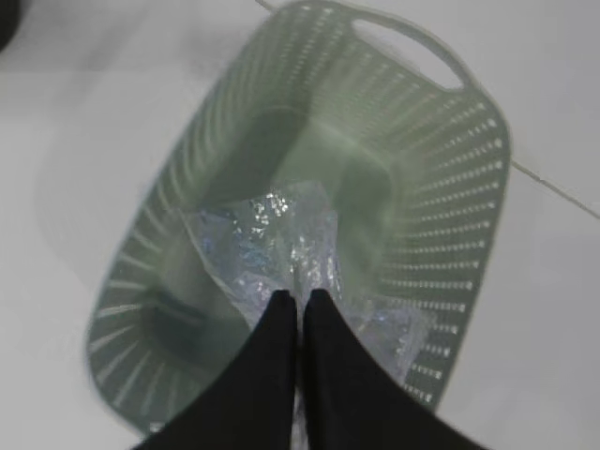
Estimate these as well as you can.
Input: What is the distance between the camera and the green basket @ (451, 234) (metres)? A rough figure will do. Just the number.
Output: 0.32
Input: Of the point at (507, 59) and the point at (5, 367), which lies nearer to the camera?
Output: point at (5, 367)
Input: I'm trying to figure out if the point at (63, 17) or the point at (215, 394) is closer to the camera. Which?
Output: point at (215, 394)
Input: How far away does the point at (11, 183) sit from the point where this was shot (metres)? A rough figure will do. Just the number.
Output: 0.25
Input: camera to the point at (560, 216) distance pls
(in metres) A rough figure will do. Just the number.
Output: 0.36
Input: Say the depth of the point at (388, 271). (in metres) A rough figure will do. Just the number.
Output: 0.31
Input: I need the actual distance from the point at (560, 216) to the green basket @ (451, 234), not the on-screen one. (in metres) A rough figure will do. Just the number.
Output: 0.10
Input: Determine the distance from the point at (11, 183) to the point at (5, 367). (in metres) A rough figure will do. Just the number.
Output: 0.10
